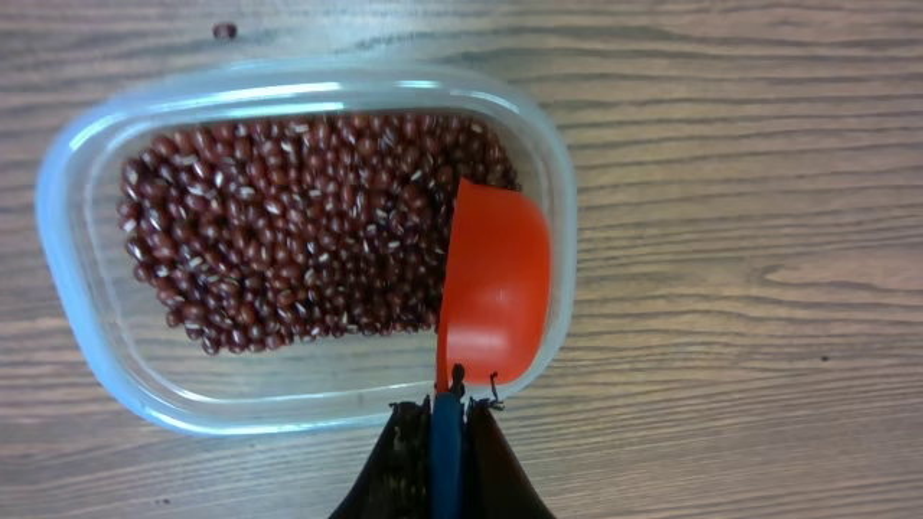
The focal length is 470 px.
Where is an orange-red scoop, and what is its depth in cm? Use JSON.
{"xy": [498, 271], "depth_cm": 12.0}
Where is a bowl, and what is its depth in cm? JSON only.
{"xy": [322, 384], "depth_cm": 24.0}
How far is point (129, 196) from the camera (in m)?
0.149
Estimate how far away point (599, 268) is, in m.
0.240
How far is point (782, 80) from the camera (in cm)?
22.0
